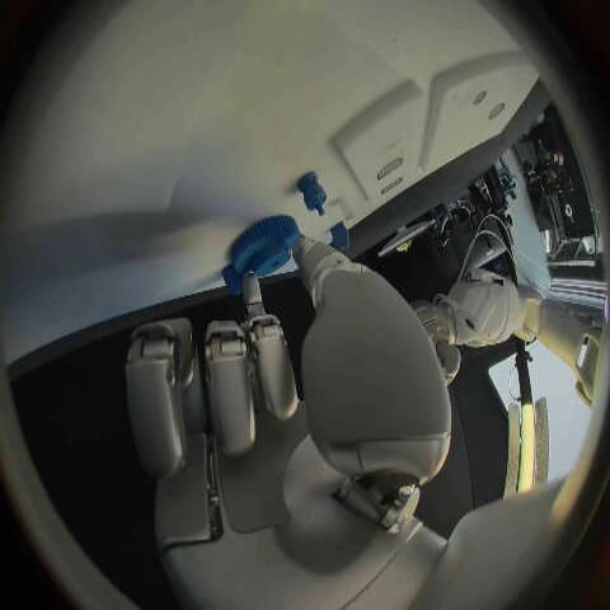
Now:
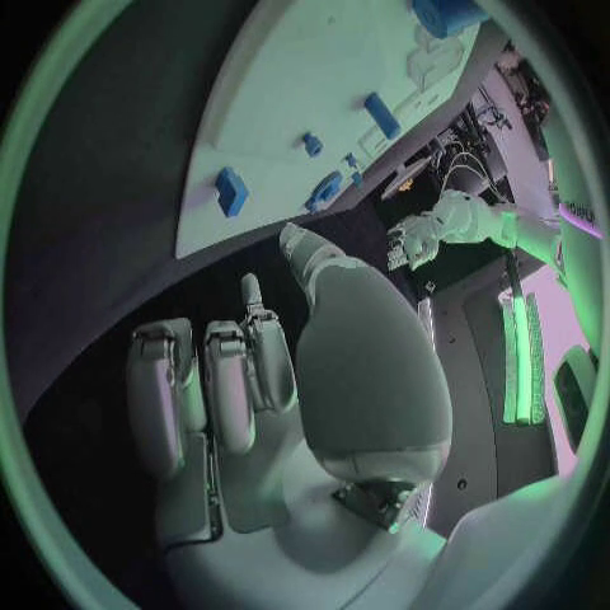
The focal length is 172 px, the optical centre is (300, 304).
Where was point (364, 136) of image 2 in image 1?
[343, 128]
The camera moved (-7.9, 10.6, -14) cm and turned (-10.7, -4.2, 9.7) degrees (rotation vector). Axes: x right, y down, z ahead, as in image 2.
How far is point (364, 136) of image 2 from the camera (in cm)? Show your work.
Match in image 1: (343, 128)
Lens distortion: too large to triangulate
Depth by eye ≈ 19.4 cm
